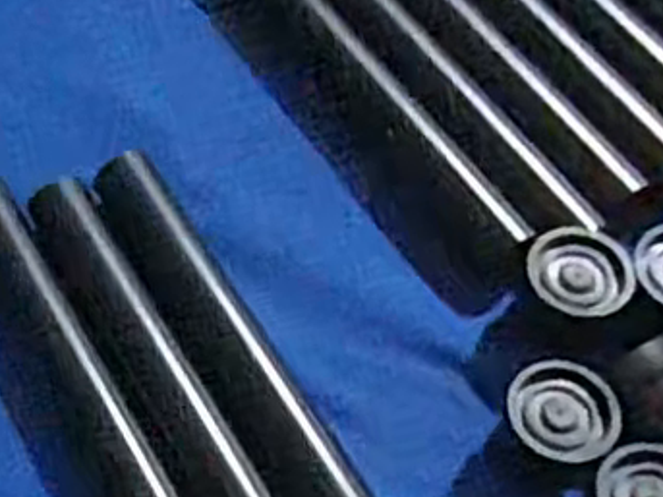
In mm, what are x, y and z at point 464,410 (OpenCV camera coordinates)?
(46, 59, 419)

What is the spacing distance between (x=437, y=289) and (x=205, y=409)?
0.362 ft

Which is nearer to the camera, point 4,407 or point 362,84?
point 4,407

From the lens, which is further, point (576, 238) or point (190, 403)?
point (576, 238)

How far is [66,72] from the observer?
478mm

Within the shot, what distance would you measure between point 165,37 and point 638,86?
0.190 metres

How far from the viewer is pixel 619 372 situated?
16.07 inches

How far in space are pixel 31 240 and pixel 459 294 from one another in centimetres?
16.3

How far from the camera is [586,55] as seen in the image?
0.487 metres

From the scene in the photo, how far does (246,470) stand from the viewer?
37.4 centimetres

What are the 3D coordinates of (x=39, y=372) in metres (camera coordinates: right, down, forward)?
(-0.104, 0.044, 0.394)

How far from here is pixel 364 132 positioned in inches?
18.40

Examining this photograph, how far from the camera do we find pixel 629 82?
48.3 centimetres

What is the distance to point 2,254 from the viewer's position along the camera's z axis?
0.409 metres

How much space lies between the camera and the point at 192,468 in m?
0.373

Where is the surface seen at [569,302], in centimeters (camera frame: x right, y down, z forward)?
(8.0, 2.0, 41.7)

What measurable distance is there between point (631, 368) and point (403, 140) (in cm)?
12.3

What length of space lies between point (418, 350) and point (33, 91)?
19.3cm

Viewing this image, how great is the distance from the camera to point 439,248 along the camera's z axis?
45.3 centimetres

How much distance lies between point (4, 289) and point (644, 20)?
0.279 metres

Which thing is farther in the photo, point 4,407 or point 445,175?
point 445,175
